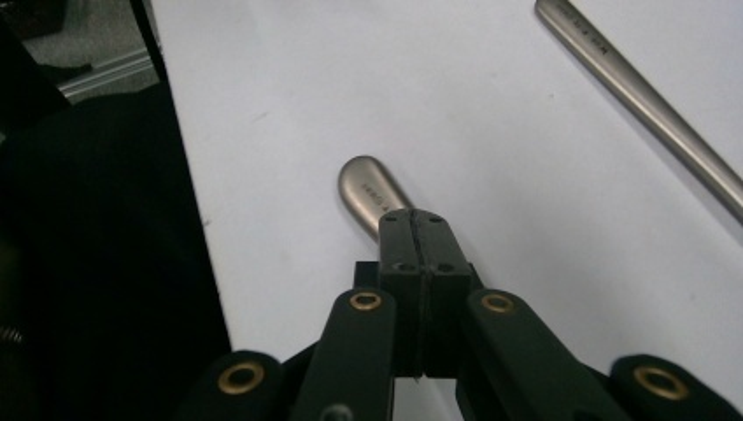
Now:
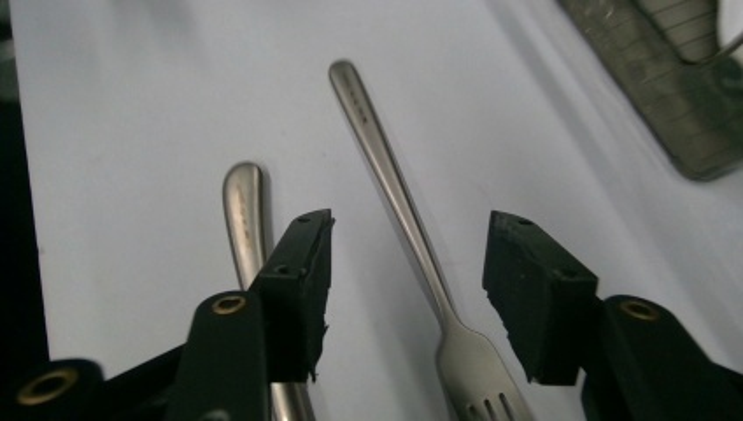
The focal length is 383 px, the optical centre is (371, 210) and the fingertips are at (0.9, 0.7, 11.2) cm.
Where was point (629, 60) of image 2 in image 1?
out of view
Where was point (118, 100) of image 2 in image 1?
[277, 54]
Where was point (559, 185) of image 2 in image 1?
out of view
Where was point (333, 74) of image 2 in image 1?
[543, 7]
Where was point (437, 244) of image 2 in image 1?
out of view
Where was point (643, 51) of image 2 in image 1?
out of view
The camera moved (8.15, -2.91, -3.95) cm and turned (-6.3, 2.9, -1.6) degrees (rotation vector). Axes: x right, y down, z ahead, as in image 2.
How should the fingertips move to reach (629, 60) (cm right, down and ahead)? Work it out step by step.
In image 1: out of view, so can't triangulate
Depth by eye ≈ 15.8 cm
Right of the camera ≈ 10.8 cm
Down from the camera ≈ -6.3 cm
From the fingertips = (right, down, depth) − fingertips = (10.8, -6.3, 15.8) − (0.9, 0.7, 11.2) = (9.9, -7.0, 4.6) cm
Would closing now pinch that exact spot? no
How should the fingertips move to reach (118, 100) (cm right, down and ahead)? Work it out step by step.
In image 1: (277, 54)
Lens distortion: small
Without the rotation = (277, 54) rotated by (6.3, -2.9, 1.6) degrees = (256, -3)
Parallax in x = 256 − 118 = 138 px
Pixels from centre = 256 − 371 = -115 px
Depth = (focal length × move right − pixels from centre × move ahead) ÷ parallax = (383 × 8.15 − (-115) × (-3.95)) ÷ 138 = (3121.45 − 454.25) ÷ 138 = 2667.2 ÷ 138 = 19.3 cm
Right of the camera ≈ -12.9 cm
Down from the camera ≈ -5.6 cm
From the fingertips = (right, down, depth) − fingertips = (-12.9, -5.6, 19.3) − (0.9, 0.7, 11.2) = (-13.8, -6.3, 8.1) cm
Would closing now pinch that exact spot? no
